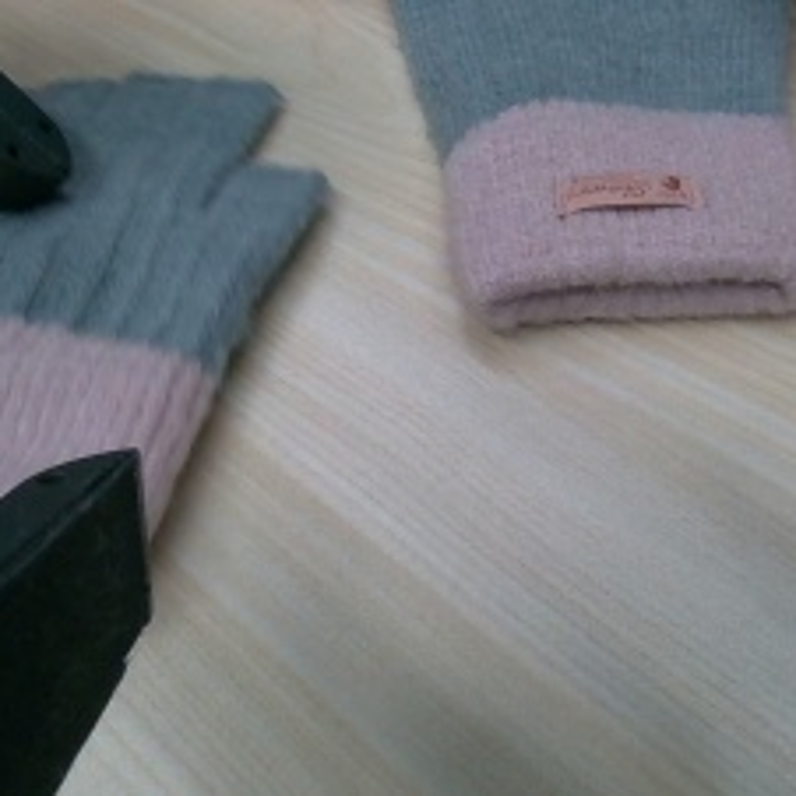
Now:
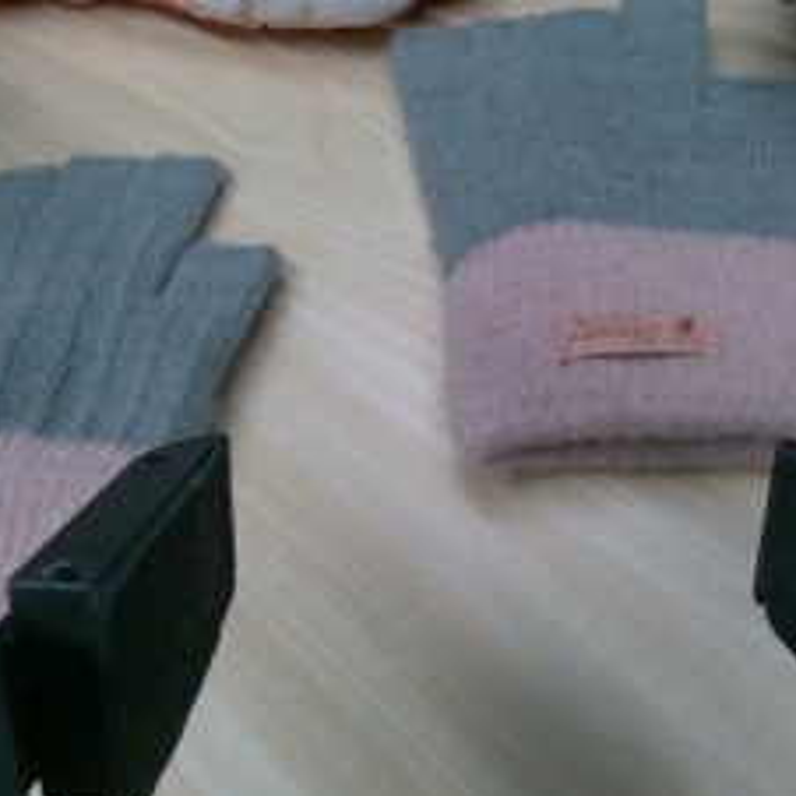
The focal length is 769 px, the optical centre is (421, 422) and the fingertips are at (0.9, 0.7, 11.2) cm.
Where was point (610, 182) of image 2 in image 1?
[599, 69]
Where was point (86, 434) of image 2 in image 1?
[119, 333]
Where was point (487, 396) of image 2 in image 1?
[491, 247]
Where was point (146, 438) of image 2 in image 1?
[177, 342]
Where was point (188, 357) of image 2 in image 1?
[227, 270]
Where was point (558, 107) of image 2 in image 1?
[546, 6]
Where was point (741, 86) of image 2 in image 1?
out of view
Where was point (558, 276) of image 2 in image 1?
[553, 144]
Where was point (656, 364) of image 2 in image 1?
[648, 215]
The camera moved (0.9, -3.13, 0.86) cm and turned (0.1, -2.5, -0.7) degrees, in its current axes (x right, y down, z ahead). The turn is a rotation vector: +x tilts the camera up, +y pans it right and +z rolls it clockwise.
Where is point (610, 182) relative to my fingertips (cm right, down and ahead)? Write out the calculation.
Same point in image 1: (599, 69)
Lens distortion: small
Without the rotation = (599, 69) rotated by (-0.1, 2.5, 0.7) degrees = (639, 69)
Disparity in y = 69 - 182 = -113 px
Pixels from centre = 69 - 422 = -353 px
Depth = (focal length * move down - pixels from centre * move ahead) / disparity = (769 * (-3.13) - (-353) * 0.86) / (-113) = (-2406.97 - (-303.58)) / (-113) = -2103.39 / (-113) = 18.6 cm
Right of the camera = (x - centre x) * depth / focal length = (610 - 421) * 18.6 / 769 = 4.6 cm
Down from the camera = (y - centre y) * depth / focal length = (182 - 422) * 18.6 / 769 = -5.8 cm
From the fingertips = (right, down, depth) - fingertips = (4.6, -5.8, 18.6) - (0.9, 0.7, 11.2) = (3.7, -6.5, 7.4) cm
Between the fingers? no
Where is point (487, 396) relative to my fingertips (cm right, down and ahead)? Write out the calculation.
Same point in image 1: (491, 247)
Lens distortion: small
Without the rotation = (491, 247) rotated by (-0.1, 2.5, 0.7) degrees = (527, 249)
Disparity in y = 249 - 396 = -147 px
Pixels from centre = 249 - 422 = -173 px
Depth = (focal length * move down - pixels from centre * move ahead) / disparity = (769 * (-3.13) - (-173) * 0.86) / (-147) = (-2406.97 - (-148.78)) / (-147) = -2258.19 / (-147) = 15.4 cm
Right of the camera = (x - centre x) * depth / focal length = (487 - 421) * 15.4 / 769 = 1.3 cm
Down from the camera = (y - centre y) * depth / focal length = (396 - 422) * 15.4 / 769 = -0.5 cm
From the fingertips = (right, down, depth) - fingertips = (1.3, -0.5, 15.4) - (0.9, 0.7, 11.2) = (0.4, -1.2, 4.2) cm
Between the fingers? no
